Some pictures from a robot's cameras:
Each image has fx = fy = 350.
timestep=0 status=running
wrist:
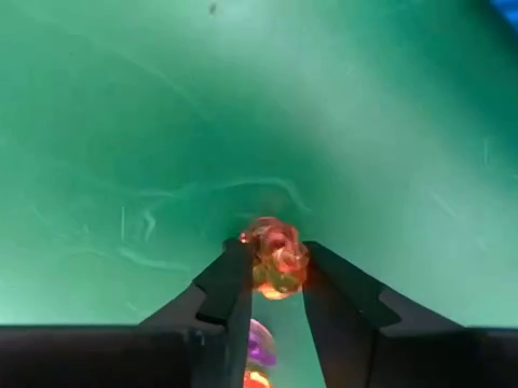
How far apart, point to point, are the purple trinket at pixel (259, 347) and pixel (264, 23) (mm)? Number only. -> 101
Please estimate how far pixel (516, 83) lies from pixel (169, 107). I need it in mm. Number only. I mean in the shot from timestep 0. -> 99
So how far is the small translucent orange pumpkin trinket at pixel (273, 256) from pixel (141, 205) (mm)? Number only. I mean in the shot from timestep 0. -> 42
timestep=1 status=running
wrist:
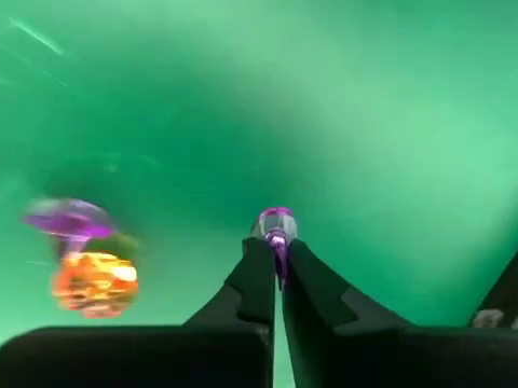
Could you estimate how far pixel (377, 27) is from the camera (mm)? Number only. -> 107
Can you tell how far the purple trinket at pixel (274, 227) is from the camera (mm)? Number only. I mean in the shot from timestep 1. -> 109
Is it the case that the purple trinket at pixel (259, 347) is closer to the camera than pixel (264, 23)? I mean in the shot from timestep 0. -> no
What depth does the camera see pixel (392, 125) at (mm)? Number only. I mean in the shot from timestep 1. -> 119
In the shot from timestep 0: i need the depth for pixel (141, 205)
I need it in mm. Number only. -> 102
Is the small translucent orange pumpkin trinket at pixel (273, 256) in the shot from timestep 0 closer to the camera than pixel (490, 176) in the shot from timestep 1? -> yes
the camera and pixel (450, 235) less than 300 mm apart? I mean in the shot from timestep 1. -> yes
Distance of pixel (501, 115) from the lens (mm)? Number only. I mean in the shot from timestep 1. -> 127
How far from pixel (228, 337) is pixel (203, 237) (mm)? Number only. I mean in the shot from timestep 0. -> 50
